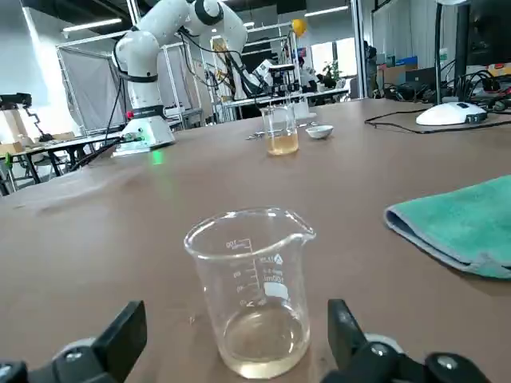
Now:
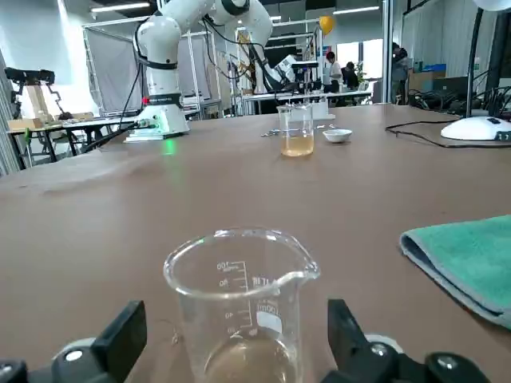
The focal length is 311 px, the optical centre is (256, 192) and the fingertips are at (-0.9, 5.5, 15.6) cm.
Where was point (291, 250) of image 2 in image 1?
[290, 222]
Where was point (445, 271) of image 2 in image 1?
[425, 237]
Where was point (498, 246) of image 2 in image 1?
[468, 210]
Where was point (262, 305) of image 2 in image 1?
[268, 276]
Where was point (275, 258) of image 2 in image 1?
[276, 231]
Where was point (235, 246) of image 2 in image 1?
[241, 226]
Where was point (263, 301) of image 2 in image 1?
[269, 271]
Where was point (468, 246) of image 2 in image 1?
[443, 214]
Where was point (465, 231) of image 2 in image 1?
[440, 202]
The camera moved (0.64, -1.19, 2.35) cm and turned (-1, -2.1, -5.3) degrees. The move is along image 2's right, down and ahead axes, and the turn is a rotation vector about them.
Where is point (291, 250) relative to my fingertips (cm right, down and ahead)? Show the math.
In image 1: (290, 222)
Lens distortion: small
With the camera's turn undone = (290, 222) rotated by (1, 2.1, 5.3) degrees = (299, 220)
Parallax in y = 220 - 250 = -30 px
Pixels from centre = 220 - 192 = 28 px
Depth = (focal length * move down - pixels from centre * move ahead) / parallax = (311 * (-1.19) - 28 * 2.35) / (-30) = (-370.09 - 65.8) / (-30) = -435.89 / (-30) = 14.5 cm
Right of the camera = (x - centre x) * depth / focal length = (291 - 256) * 14.5 / 311 = 1.6 cm
Down from the camera = (y - centre y) * depth / focal length = (250 - 192) * 14.5 / 311 = 2.7 cm
Offset = (right, down, depth) - fingertips = (1.6, 2.7, 14.5) - (-0.9, 5.5, 15.6) = (2.5, -2.8, -1.1) cm
Between the fingers? no
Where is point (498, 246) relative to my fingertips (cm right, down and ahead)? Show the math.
In image 1: (468, 210)
Lens distortion: small
With the camera's turn undone = (468, 210) rotated by (1, 2.1, 5.3) degrees = (482, 225)
Parallax in y = 225 - 246 = -21 px
Pixels from centre = 225 - 192 = 33 px
Depth = (focal length * move down - pixels from centre * move ahead) / parallax = (311 * (-1.19) - 33 * 2.35) / (-21) = (-370.09 - 77.55) / (-21) = -447.64 / (-21) = 21.3 cm
Right of the camera: about 16.8 cm
Down from the camera: about 3.8 cm
Offset = (right, down, depth) - fingertips = (16.8, 3.8, 21.3) - (-0.9, 5.5, 15.6) = (17.7, -1.7, 5.7) cm
Between the fingers? no
